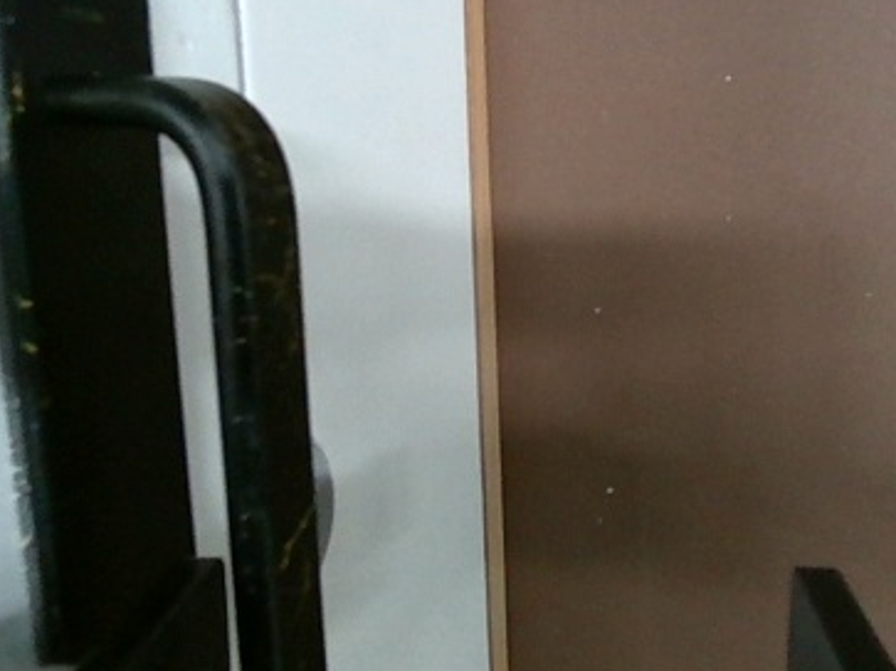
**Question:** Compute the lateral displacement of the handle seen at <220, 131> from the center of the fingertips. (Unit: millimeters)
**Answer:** Left 35 millimeters

